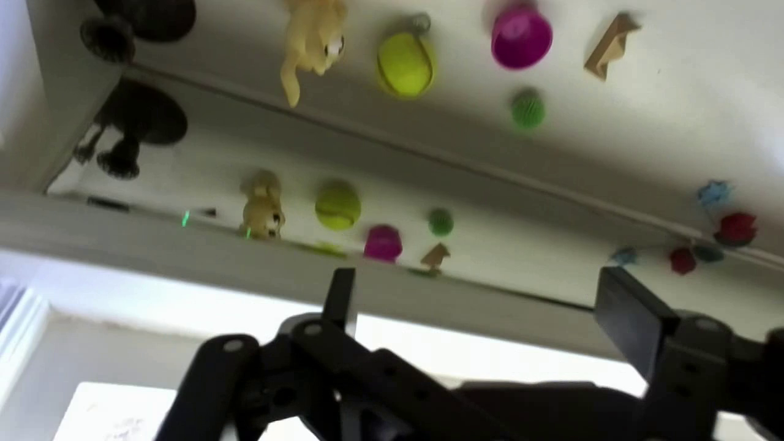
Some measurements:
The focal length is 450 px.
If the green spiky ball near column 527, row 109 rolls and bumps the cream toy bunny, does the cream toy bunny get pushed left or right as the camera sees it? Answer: left
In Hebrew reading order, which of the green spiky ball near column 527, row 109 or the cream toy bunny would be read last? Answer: the cream toy bunny
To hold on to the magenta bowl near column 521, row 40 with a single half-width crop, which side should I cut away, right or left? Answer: left
